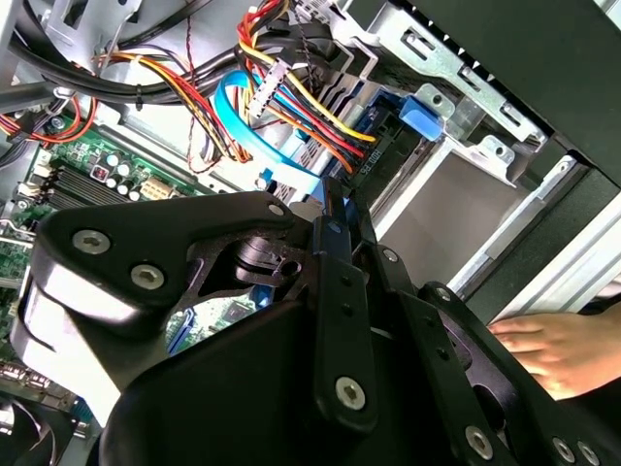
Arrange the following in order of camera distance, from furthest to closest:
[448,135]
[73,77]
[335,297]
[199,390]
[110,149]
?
1. [110,149]
2. [73,77]
3. [448,135]
4. [335,297]
5. [199,390]

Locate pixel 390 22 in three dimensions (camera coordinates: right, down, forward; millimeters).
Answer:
(27, -70, 127)

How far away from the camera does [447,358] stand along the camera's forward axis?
0.084 metres

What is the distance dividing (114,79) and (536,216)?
0.278m

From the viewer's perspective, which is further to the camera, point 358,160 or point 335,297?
point 358,160

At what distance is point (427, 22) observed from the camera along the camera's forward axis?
0.420 feet

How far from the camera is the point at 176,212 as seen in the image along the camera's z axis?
9.1 centimetres

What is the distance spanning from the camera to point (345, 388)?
0.067m

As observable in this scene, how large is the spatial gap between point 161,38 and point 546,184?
0.257 m

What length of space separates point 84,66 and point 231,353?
0.733 feet

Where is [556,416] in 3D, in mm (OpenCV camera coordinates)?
(56, 42, 85)

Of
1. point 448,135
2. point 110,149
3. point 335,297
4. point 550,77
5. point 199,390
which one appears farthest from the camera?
point 110,149

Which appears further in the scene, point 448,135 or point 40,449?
point 40,449

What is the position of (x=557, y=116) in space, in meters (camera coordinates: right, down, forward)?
(0.092, -0.043, 0.141)

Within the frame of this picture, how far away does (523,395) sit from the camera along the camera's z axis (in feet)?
0.287

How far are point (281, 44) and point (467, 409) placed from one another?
20.5cm

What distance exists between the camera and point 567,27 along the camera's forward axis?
0.129m

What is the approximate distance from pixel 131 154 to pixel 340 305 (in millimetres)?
258

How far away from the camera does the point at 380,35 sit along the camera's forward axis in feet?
0.423

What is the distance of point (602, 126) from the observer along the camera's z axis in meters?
0.144

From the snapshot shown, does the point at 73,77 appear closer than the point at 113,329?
No

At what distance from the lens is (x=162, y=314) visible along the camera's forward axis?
7.0cm

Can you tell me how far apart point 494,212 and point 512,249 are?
0.119ft
